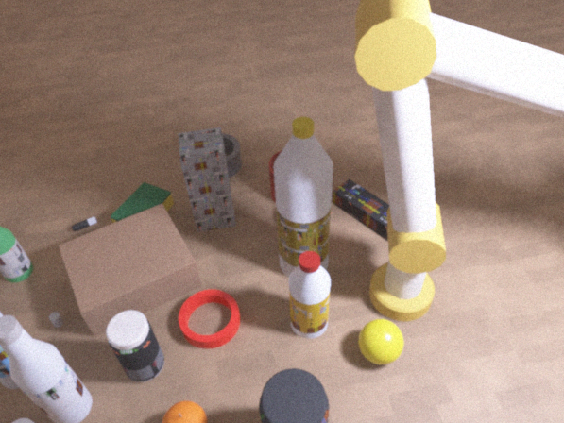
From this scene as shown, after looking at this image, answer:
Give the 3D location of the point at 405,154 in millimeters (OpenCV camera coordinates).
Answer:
(146, -67, 588)

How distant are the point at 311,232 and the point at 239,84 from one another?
2.194 feet

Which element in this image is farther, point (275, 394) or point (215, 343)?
point (215, 343)

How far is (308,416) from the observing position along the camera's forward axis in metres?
0.585

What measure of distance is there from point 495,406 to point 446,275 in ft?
0.758

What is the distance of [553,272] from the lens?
2.864 ft

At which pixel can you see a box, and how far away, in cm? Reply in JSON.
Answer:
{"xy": [128, 267], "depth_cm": 82.2}

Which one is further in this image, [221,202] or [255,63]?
[255,63]

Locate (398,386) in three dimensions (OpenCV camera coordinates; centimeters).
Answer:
(17.3, 26.0, 74.3)

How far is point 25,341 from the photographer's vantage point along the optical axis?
1.931ft

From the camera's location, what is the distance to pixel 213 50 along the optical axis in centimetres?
144.4

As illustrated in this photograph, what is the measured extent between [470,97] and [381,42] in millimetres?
855

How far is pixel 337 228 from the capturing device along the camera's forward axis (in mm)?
960

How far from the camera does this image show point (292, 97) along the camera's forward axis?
1265 millimetres

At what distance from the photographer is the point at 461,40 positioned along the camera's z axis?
0.493 m

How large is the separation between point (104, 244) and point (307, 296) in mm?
379

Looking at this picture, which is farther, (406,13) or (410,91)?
(410,91)

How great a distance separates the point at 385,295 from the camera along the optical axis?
811 mm

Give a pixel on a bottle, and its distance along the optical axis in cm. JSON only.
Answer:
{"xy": [4, 250], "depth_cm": 83.9}
